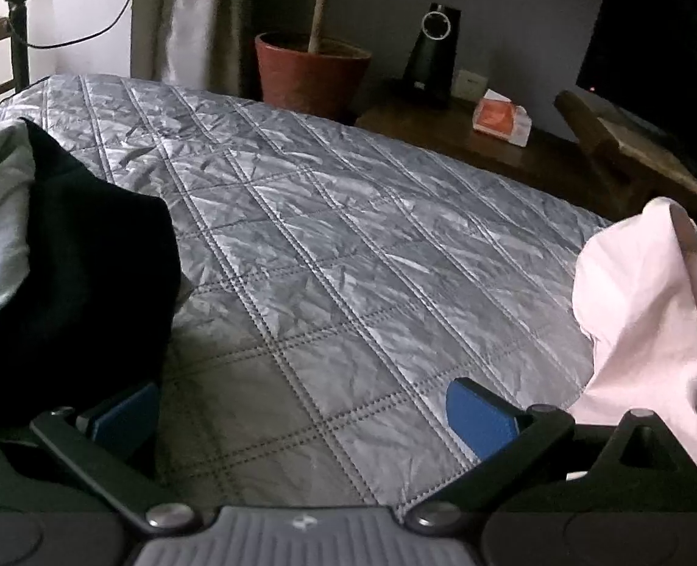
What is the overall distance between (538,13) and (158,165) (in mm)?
1216

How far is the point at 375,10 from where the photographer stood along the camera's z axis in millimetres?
1193

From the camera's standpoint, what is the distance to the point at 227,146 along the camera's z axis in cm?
40.4

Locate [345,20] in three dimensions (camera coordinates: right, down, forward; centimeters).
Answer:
(0.7, -80.0, 123.3)

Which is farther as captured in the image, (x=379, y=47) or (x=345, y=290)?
(x=379, y=47)

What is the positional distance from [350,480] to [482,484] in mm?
139

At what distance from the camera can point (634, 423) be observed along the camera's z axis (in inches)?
3.54

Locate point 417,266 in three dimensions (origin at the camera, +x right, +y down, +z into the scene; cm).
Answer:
(5.1, -1.2, 33.5)

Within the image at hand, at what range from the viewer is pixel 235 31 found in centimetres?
99.8

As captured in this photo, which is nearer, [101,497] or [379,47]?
[101,497]

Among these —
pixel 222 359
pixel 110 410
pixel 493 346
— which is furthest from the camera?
pixel 493 346

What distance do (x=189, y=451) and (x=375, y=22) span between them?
4.429ft

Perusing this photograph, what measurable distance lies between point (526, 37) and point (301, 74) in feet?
2.328

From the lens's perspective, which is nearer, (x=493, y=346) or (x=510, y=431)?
(x=510, y=431)

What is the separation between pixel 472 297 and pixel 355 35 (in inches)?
47.67

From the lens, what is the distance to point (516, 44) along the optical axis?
115.3 cm

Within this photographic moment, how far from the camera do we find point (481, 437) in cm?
12.7

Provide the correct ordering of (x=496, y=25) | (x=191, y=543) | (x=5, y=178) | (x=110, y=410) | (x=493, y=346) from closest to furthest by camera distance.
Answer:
1. (x=191, y=543)
2. (x=110, y=410)
3. (x=5, y=178)
4. (x=493, y=346)
5. (x=496, y=25)

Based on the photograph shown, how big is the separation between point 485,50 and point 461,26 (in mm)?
101

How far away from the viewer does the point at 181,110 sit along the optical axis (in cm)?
46.0

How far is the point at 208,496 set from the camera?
0.178m

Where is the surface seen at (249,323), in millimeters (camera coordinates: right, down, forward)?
(-57, 23, 259)

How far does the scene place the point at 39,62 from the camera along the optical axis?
3.061 ft
